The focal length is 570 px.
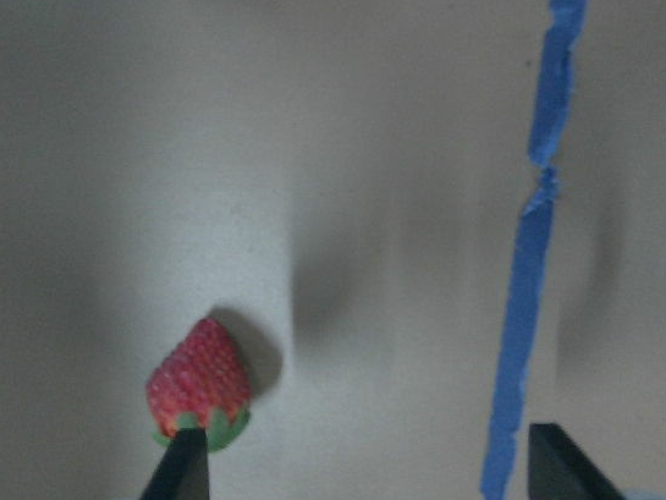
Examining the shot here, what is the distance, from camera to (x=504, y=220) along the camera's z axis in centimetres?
16.3

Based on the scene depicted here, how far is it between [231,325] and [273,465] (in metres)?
0.048

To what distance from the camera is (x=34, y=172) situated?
6.85 inches

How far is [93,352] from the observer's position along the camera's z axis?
0.184 meters

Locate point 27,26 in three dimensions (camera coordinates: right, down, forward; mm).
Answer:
(-91, -67, 165)

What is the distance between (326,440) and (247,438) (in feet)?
0.085

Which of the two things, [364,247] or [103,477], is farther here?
[103,477]

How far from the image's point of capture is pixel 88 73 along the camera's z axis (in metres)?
0.166

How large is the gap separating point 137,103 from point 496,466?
6.12 inches

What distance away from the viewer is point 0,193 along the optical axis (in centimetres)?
17.7

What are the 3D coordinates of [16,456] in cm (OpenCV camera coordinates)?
(-10.9, 7.1, 19.5)

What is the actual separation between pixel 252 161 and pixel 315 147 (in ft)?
0.064

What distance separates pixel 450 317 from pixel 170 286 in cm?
8.6

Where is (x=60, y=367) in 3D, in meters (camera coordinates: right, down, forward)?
(-0.090, 0.039, 0.186)

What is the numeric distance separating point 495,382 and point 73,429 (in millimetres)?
139

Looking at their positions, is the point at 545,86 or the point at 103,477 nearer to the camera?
the point at 545,86

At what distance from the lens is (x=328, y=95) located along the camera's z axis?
6.33 inches

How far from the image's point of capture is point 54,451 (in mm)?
193

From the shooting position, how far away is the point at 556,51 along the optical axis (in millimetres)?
153

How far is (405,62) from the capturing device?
0.157m
